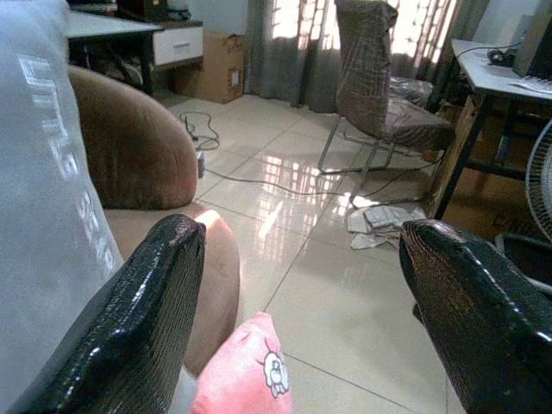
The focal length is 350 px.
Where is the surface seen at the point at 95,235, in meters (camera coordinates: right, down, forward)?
(-0.141, 0.025, 0.278)

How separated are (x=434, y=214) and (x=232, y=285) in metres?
0.785

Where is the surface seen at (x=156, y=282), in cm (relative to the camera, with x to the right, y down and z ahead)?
(-2.2, 1.5, 6.7)

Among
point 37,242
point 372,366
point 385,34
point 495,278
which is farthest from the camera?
point 385,34

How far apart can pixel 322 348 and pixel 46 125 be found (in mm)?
981

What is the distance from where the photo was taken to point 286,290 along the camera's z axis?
1.218 m

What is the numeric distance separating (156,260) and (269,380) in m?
0.635

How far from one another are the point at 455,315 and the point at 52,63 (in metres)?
0.295

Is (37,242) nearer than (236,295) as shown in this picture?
Yes

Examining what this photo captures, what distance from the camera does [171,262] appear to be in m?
0.073

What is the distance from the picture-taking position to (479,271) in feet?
0.223

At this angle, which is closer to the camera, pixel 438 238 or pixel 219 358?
pixel 438 238

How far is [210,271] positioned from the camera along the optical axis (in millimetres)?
726

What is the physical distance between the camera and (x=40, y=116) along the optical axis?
23.5 cm

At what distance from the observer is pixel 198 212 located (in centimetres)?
90.3

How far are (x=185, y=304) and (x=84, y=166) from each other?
0.244 metres

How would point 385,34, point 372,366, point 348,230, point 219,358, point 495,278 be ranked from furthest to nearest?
1. point 348,230
2. point 385,34
3. point 372,366
4. point 219,358
5. point 495,278

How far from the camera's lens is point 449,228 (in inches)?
3.37

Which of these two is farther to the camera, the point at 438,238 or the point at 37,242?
the point at 37,242

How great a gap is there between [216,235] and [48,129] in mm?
601

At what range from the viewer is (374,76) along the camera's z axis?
4.554 feet

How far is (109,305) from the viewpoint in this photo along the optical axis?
0.201 feet

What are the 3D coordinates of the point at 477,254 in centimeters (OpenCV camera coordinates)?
(4.2, 1.1, 7.2)
